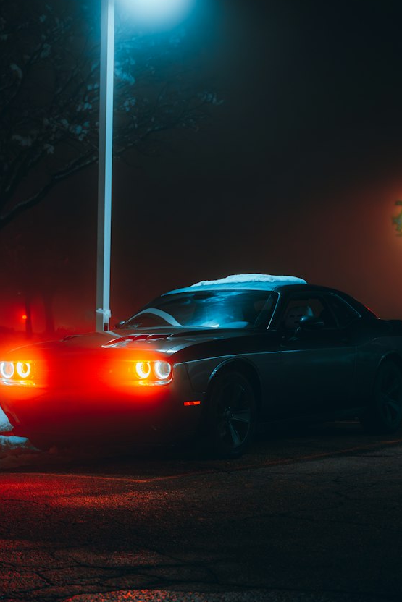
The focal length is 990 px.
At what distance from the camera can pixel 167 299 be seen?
10379mm

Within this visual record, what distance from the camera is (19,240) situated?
64044 millimetres

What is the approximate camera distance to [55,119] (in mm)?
22686

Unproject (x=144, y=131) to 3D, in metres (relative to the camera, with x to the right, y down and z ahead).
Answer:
(-1.41, -4.25, 24.62)

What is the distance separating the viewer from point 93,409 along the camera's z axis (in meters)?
8.28

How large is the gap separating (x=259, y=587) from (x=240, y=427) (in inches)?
170

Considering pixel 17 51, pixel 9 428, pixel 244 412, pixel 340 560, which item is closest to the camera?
pixel 340 560

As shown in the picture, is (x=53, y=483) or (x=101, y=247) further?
(x=101, y=247)

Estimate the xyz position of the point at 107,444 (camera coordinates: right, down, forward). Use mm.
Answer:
(-802, 1233, 8474)

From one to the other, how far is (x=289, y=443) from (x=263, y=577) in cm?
551

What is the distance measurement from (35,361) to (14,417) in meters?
0.64

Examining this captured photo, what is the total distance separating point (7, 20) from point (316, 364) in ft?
49.2

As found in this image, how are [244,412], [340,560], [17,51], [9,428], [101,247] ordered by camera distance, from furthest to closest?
1. [17,51]
2. [101,247]
3. [9,428]
4. [244,412]
5. [340,560]

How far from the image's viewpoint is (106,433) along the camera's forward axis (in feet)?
27.1

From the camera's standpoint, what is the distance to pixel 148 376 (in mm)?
8120

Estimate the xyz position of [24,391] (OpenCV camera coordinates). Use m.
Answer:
(-1.56, 0.80, 8.73)

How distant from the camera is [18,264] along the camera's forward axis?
2529 inches

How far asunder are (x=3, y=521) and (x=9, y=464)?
9.08ft

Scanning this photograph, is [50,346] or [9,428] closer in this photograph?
[50,346]

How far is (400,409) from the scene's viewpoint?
11.2 meters

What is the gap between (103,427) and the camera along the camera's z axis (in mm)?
8245

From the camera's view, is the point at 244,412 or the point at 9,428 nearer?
the point at 244,412

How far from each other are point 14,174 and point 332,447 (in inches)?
623
